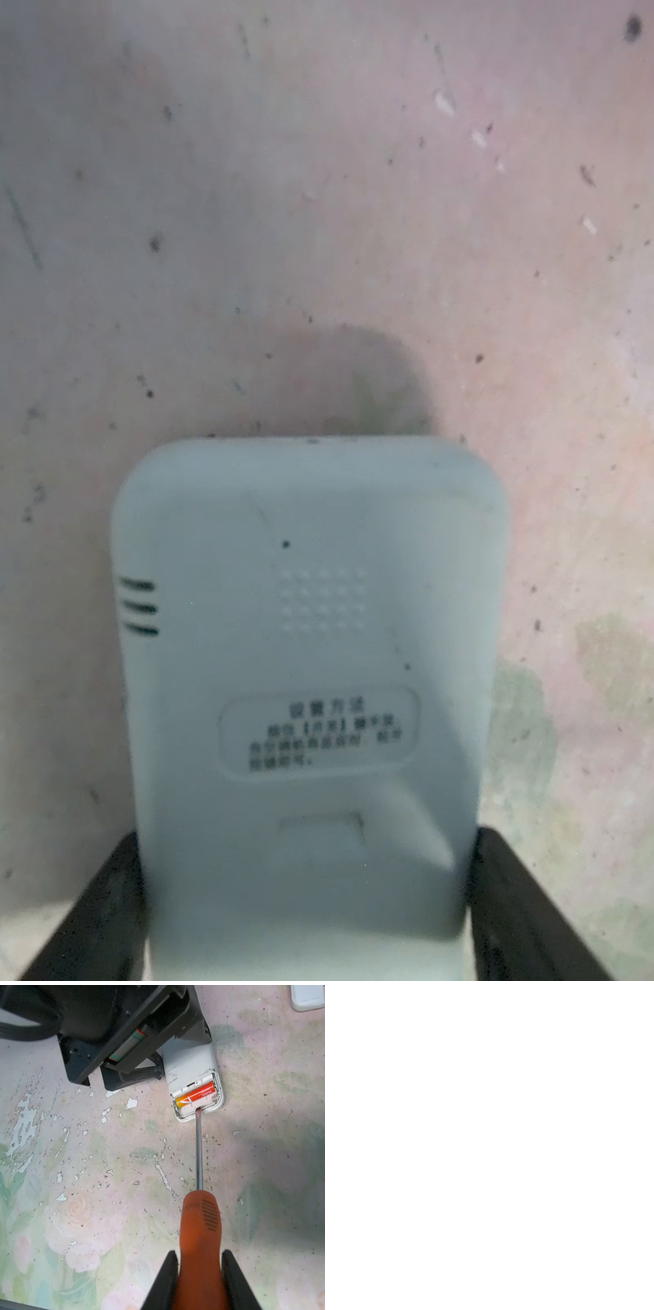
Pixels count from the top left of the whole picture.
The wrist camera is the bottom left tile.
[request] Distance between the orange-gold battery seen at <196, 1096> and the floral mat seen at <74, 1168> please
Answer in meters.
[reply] 0.177 m
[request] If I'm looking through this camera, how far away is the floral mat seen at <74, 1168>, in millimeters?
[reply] 257 mm
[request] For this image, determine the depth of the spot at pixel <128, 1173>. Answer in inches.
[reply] 8.7 in
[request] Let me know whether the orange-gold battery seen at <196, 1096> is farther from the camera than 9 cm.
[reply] yes
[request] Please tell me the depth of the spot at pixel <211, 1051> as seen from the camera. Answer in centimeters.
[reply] 18.1 cm
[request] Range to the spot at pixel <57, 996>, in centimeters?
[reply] 9.7 cm
